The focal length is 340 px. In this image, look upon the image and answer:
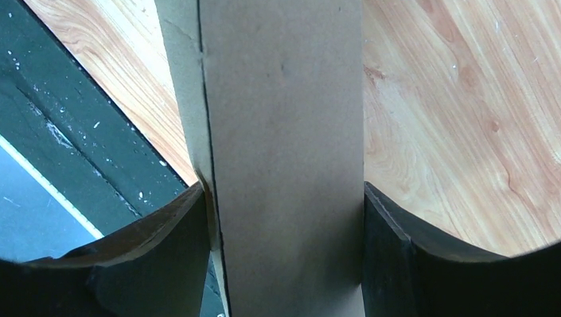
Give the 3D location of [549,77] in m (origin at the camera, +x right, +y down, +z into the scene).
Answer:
(0.210, -0.063, 0.261)

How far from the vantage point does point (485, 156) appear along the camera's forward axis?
0.292 m

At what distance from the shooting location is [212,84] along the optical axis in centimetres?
8.8

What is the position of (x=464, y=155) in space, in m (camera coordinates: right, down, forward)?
(0.160, -0.003, 0.294)

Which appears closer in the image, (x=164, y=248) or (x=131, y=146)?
(x=164, y=248)

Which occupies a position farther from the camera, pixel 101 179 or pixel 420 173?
pixel 101 179

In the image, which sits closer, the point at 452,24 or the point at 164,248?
the point at 164,248

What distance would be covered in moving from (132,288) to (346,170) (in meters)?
0.070

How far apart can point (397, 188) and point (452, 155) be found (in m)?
0.055

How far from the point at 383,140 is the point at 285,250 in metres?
0.216

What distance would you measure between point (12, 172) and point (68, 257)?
36.8 centimetres

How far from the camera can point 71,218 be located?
0.370 meters

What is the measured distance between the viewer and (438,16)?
25.3 centimetres

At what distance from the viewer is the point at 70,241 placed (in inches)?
15.11

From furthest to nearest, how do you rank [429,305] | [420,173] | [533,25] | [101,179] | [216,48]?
[101,179], [420,173], [533,25], [216,48], [429,305]

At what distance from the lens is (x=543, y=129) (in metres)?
0.277

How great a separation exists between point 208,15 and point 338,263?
8.8cm

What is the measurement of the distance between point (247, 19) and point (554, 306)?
8.1 centimetres

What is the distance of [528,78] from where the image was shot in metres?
0.263

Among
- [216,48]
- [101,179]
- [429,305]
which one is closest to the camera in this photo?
[429,305]

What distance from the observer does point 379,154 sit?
0.303 m

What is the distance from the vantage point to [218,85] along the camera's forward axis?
89 millimetres

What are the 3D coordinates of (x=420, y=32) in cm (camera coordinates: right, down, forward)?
(10.9, -9.8, 25.9)
